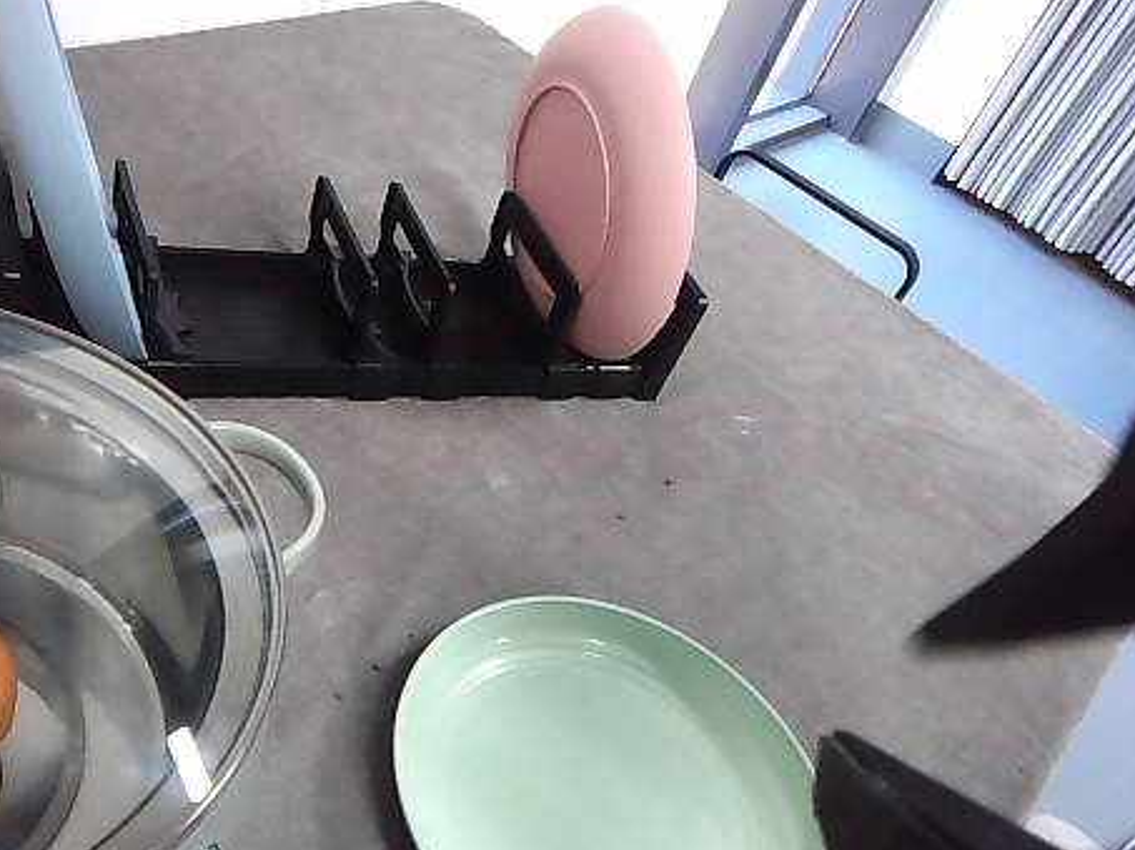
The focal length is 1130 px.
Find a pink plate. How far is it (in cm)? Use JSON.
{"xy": [600, 139], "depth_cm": 61.2}
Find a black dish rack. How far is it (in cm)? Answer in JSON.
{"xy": [326, 319], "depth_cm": 69.4}
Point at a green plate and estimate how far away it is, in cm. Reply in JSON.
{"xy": [607, 791], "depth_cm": 51.0}
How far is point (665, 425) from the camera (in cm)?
72.7
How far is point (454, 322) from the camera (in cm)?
72.0
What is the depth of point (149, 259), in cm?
58.4
